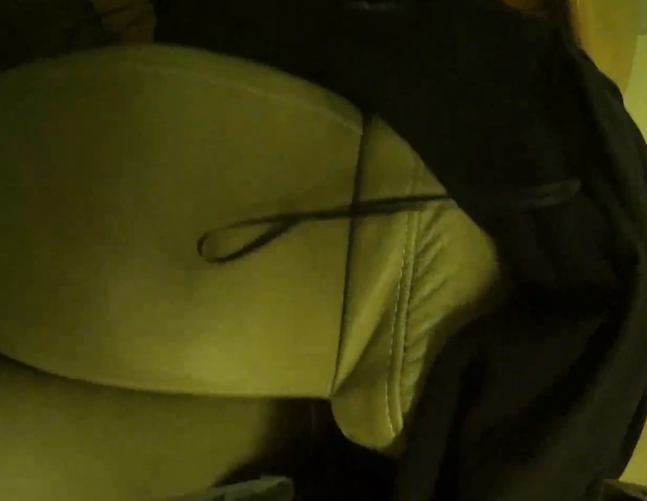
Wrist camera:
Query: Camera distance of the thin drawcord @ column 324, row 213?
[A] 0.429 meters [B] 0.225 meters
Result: B
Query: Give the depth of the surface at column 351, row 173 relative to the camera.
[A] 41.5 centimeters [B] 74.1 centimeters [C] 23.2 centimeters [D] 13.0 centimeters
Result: C
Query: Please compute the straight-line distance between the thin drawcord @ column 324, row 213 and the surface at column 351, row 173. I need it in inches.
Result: 0.9 inches
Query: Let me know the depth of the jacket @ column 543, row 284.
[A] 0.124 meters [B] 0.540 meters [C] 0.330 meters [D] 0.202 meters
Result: D
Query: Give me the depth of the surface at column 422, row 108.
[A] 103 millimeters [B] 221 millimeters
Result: B
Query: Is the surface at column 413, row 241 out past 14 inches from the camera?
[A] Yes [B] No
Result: B
